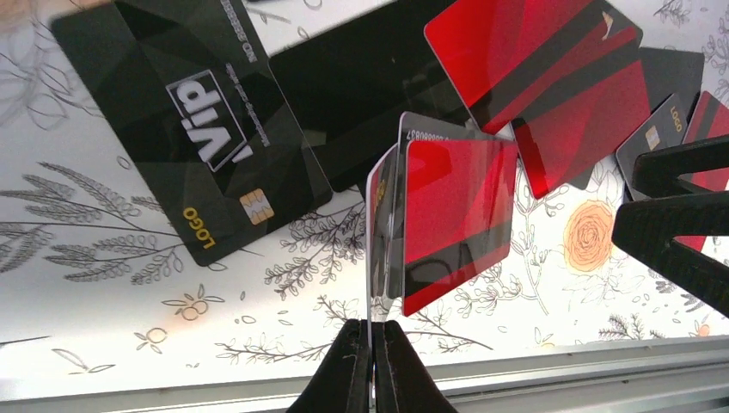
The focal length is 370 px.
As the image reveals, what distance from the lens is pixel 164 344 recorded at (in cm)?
12.9

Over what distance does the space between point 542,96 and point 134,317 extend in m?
0.19

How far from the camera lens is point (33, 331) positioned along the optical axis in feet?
0.38

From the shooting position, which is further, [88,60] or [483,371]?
[483,371]

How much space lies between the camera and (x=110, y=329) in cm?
12.2

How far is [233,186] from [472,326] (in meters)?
0.12

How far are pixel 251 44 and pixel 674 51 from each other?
21.6 cm

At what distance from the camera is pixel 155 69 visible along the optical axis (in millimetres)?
115

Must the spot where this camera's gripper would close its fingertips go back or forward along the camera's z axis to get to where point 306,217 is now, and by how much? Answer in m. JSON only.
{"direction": "forward", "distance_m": 0.044}

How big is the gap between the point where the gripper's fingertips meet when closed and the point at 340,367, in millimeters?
30

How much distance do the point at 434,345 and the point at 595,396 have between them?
0.12 meters

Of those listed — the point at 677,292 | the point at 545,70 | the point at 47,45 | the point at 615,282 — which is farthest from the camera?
the point at 677,292

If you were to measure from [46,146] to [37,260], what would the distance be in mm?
35

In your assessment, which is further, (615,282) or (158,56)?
(615,282)

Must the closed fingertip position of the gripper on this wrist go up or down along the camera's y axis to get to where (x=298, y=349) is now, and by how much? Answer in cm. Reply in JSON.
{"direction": "down", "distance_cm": 2.2}

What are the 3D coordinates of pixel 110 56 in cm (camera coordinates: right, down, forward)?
(-7.7, -4.5, 11.1)

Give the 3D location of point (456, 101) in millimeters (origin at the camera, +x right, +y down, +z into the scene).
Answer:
(37, -43, 153)

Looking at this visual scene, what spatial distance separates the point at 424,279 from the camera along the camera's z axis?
15.0 centimetres

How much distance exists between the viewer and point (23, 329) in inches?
4.48

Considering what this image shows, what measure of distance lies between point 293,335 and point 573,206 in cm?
14.9

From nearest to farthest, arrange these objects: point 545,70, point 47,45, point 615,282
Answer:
point 47,45 < point 545,70 < point 615,282

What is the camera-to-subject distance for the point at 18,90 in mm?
105

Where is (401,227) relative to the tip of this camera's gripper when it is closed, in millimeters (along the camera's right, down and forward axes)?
(11, -26, 41)

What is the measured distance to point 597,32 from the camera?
0.571 ft

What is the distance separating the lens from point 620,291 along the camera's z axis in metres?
0.21

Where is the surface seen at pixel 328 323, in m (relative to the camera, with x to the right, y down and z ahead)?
(-0.015, 0.047, 0.149)

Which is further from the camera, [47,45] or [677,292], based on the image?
[677,292]
